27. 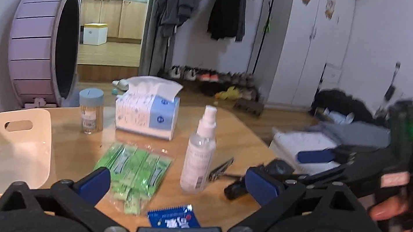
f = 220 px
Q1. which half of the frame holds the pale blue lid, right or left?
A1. Left

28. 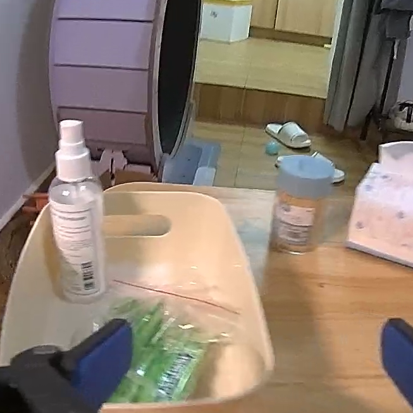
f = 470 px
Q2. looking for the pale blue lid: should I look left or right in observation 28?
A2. Right

